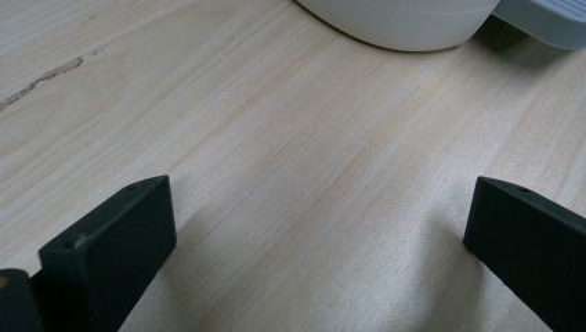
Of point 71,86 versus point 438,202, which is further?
point 71,86

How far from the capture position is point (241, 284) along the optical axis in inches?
3.62

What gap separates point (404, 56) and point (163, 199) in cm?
11.6

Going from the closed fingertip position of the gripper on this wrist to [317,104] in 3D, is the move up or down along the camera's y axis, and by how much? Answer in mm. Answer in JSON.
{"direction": "up", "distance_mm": 33}

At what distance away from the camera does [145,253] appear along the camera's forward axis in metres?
0.07

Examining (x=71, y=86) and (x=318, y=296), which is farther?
(x=71, y=86)

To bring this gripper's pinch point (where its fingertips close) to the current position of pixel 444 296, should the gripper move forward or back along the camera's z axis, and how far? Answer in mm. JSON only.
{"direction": "back", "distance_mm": 23}

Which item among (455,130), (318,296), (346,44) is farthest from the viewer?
(346,44)

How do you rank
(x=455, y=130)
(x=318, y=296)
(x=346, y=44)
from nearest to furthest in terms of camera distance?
(x=318, y=296) < (x=455, y=130) < (x=346, y=44)

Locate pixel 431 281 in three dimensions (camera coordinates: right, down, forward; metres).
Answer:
(0.043, 0.036, 0.092)

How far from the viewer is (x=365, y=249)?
0.10 metres

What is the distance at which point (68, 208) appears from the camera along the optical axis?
0.337ft

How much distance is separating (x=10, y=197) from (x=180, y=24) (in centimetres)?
9.9

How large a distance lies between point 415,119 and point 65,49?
0.16 m

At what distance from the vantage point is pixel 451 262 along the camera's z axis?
95 mm

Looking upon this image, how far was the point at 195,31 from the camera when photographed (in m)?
0.14

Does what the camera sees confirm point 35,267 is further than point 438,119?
No

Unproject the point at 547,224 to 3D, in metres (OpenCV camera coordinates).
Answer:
(0.053, 0.012, 0.062)

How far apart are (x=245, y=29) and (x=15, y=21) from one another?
0.11m

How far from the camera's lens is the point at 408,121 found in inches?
4.67

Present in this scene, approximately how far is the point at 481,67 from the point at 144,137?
14.5 cm

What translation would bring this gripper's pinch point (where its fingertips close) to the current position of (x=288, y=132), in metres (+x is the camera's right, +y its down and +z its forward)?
(-0.012, -0.021, 0.003)

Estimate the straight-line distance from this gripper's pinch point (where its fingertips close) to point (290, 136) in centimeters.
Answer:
2.2

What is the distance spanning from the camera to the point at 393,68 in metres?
0.13

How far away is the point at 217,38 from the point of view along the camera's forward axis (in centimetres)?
13.9

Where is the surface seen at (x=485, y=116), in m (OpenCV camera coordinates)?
(0.077, -0.020, 0.120)

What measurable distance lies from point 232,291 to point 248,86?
0.08m
